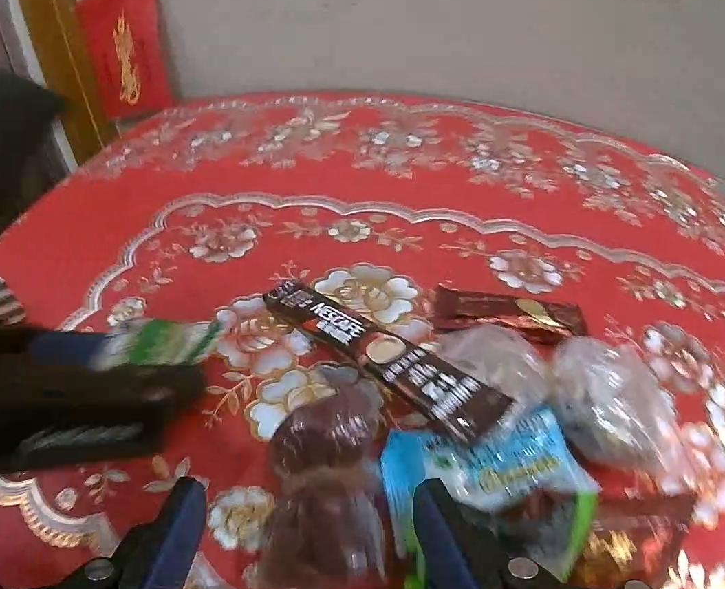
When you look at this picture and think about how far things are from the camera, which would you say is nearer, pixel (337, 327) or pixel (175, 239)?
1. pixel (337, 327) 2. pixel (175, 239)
1
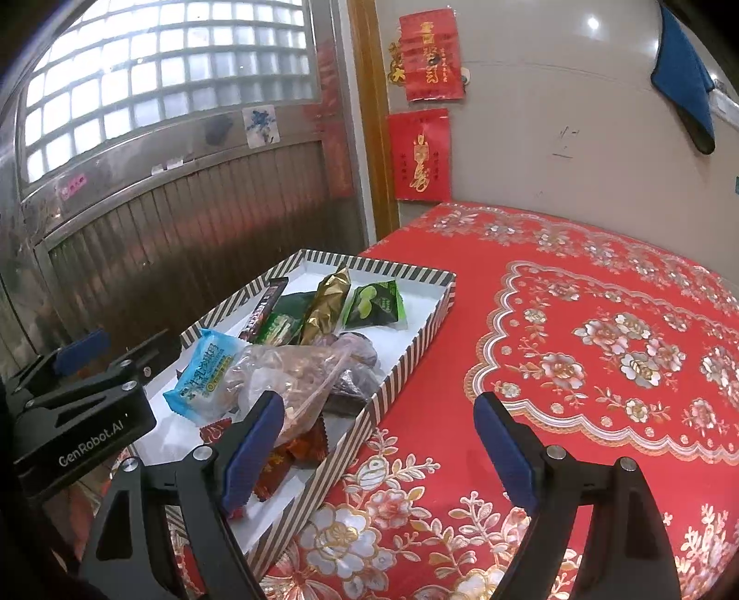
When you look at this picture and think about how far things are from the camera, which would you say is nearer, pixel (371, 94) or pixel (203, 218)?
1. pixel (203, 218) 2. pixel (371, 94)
1
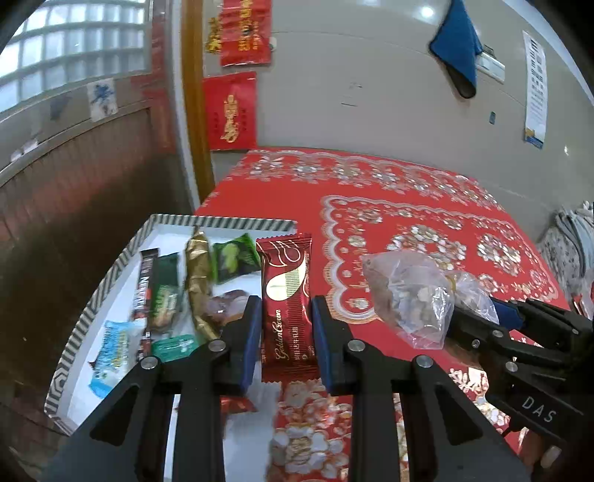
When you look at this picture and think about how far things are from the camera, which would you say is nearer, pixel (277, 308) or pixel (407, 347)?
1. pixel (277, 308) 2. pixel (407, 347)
1
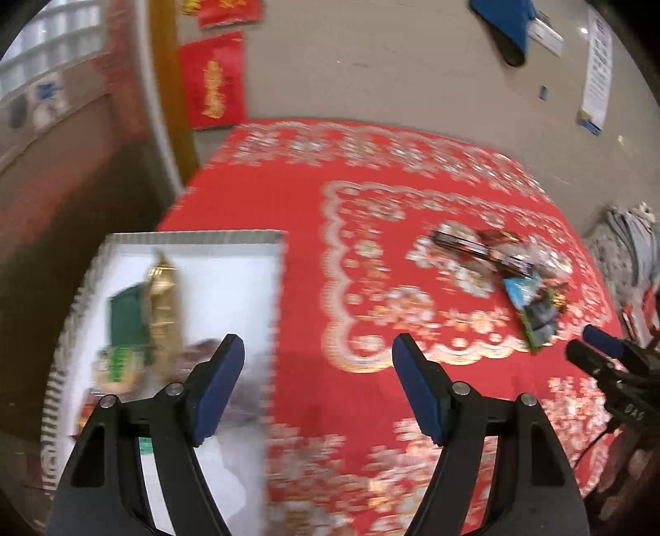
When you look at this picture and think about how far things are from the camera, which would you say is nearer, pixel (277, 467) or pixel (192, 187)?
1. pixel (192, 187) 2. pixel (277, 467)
2
